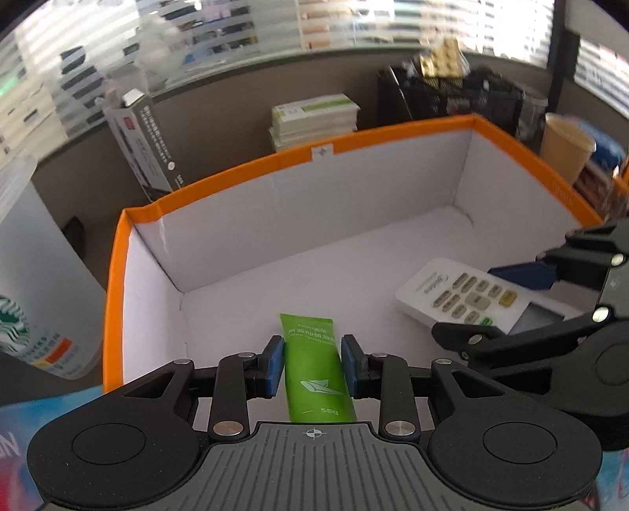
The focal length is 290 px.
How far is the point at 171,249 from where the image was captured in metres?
0.206

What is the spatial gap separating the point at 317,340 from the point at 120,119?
0.286 metres

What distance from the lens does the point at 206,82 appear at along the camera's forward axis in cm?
26.8

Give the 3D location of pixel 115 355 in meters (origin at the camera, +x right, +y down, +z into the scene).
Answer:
(-0.096, 0.040, 0.112)

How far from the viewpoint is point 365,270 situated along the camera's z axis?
24.5 centimetres

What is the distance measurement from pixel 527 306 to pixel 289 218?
0.592 feet

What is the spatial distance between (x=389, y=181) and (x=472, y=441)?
21.1cm

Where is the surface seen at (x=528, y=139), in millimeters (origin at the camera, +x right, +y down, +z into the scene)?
(346, -215, 349)

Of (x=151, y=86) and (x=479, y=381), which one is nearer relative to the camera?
(x=479, y=381)

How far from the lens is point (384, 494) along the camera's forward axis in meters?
0.040

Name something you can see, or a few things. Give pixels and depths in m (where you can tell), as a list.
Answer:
- frosted plastic cup (35, 283)
- desk (97, 245): 0.315 m

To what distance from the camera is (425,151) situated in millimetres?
214

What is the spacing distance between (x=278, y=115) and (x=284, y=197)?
0.519 ft

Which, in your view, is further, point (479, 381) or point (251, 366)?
point (251, 366)

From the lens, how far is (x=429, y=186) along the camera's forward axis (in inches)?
9.77

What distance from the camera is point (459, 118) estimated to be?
0.199m

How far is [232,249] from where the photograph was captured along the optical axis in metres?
0.230

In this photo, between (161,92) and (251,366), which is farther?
(161,92)
